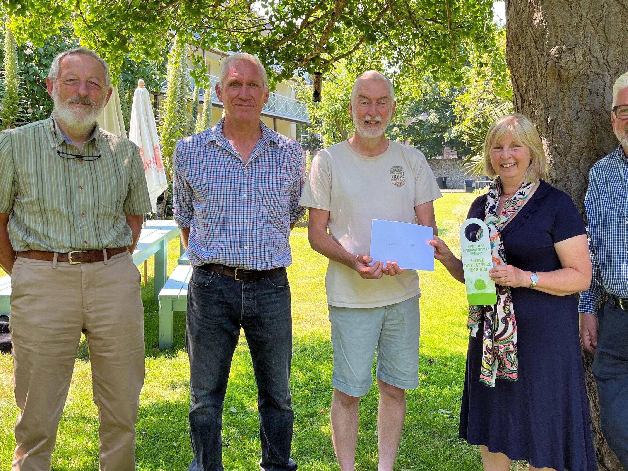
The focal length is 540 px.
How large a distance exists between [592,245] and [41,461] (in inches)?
121

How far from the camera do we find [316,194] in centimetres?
309

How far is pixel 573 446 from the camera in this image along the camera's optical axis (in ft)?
8.06

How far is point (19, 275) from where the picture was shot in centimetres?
281

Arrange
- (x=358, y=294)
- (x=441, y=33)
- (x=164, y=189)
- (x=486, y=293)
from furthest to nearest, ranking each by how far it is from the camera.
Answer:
(x=164, y=189) → (x=441, y=33) → (x=358, y=294) → (x=486, y=293)

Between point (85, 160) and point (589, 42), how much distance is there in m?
2.88

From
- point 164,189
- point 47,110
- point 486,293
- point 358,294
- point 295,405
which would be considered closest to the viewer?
point 486,293

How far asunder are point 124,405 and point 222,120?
1668 mm

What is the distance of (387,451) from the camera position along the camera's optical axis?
321 cm

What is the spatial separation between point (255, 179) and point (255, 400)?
2425 millimetres

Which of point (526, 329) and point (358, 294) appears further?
point (358, 294)

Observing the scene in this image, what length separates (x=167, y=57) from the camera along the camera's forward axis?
8903 millimetres

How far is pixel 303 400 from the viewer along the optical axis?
15.7ft

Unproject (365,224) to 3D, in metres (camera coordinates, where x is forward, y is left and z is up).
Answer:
(3.06, -0.29, 0.06)

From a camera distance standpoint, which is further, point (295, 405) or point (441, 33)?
point (441, 33)

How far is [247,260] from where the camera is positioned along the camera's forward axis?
117 inches

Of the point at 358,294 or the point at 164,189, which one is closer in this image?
the point at 358,294

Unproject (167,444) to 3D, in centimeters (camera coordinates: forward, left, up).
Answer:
(392, 104, -148)

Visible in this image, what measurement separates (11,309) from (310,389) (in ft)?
9.23

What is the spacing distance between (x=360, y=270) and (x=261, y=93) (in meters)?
1.16

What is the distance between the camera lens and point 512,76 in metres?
3.45

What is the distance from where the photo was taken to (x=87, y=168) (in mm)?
2923

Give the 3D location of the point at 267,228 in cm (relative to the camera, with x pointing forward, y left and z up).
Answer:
(306, 25, 4)
